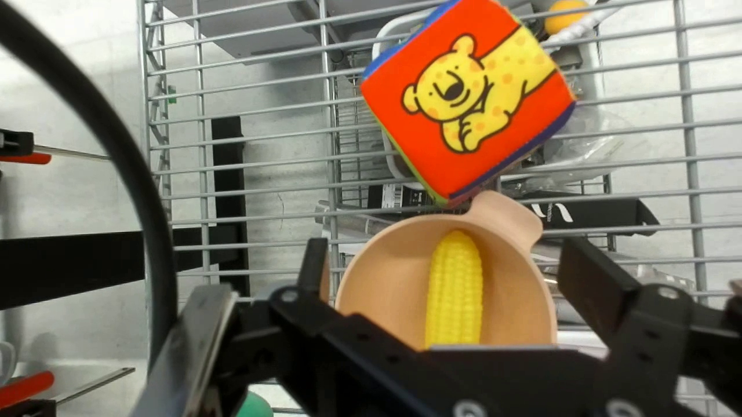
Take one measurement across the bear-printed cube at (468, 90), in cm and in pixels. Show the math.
Physical size: about 8.4 cm
Endpoints: (395, 146), (537, 40)
Apparent size = sqrt((537 - 395)^2 + (146 - 40)^2) = 177 px
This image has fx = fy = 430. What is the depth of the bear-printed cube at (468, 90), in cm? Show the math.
Distance from the camera = focal length * physical size / apparent size = 430 * 8.4 / 177 = 20.4 cm
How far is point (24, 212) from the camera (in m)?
1.199
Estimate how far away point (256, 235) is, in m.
1.065
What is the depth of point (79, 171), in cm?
116.3
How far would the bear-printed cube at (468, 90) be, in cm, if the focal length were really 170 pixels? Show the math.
Distance from the camera = focal length * physical size / apparent size = 170 * 8.4 / 177 = 8.1 cm
